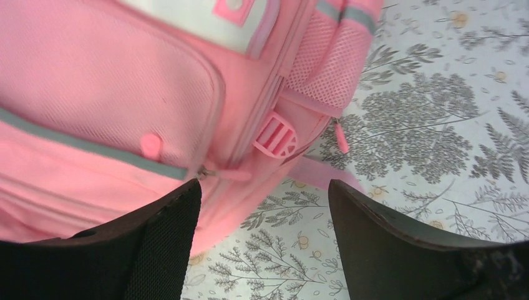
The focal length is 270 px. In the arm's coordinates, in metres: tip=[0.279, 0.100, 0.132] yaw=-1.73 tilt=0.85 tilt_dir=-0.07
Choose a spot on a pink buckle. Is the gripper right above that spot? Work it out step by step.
Pink buckle: at (275, 134)
Going straight down, the gripper lands at: (275, 172)
Offset right in the image ≈ 0.001 m
Offset up in the image ≈ 0.031 m
Image right, in the arm's axes = (cos(yaw), sin(yaw)) = (cos(-1.73), sin(-1.73)) = (-0.159, -0.987)
Image up, in the arm's axes = (-sin(yaw), cos(yaw)) = (0.987, -0.159)
Move = offset right × image right + offset up × image up = 0.001 × (-0.159, -0.987) + 0.031 × (0.987, -0.159) = (0.030, -0.006) m
Goal = tip + move = (0.279, 0.100) + (0.030, -0.006) = (0.309, 0.094) m
Length of the move = √(0.030² + (-0.006)²) = 0.031 m
Lined up (within 0.02 m)? 0.031 ≥ 0.02, so no
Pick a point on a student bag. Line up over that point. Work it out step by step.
Student bag: at (93, 87)
Going straight down, the gripper lands at: (275, 172)
Offset right in the image ≈ -0.127 m
Offset up in the image ≈ 0.065 m
Image right, in the arm's axes = (cos(yaw), sin(yaw)) = (cos(-1.73), sin(-1.73)) = (-0.159, -0.987)
Image up, in the arm's axes = (-sin(yaw), cos(yaw)) = (0.987, -0.159)
Move = offset right × image right + offset up × image up = -0.127 × (-0.159, -0.987) + 0.065 × (0.987, -0.159) = (0.084, 0.115) m
Goal = tip + move = (0.279, 0.100) + (0.084, 0.115) = (0.363, 0.215) m
Length of the move = √(0.084² + 0.115²) = 0.142 m
Lined up before the move (within 0.02 m)? 0.142 ≥ 0.02, so no
